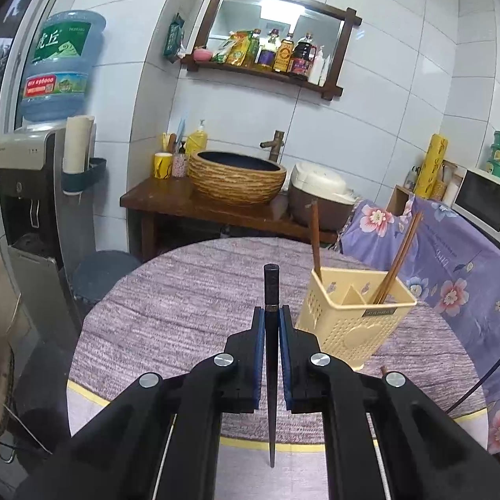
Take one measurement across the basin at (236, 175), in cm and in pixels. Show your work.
Actual size ≈ 36.1 cm
Edge pixels: (186, 169), (281, 190)
Apparent size = √((281 - 186)² + (190 - 169)²) = 97 px
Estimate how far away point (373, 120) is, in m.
1.078
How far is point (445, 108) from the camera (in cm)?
101.7
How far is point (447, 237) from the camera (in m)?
0.851
